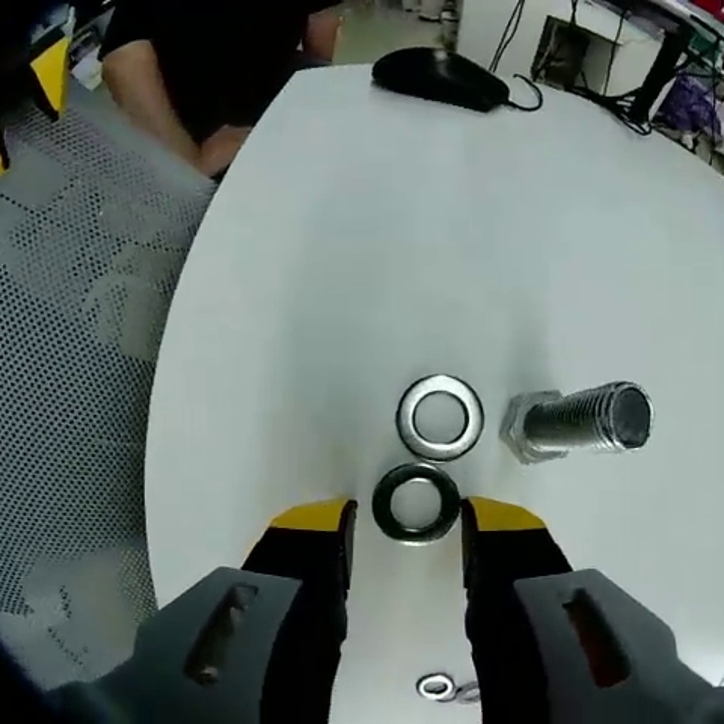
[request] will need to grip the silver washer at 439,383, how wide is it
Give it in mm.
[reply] 37
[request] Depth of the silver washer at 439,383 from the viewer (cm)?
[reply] 13.6
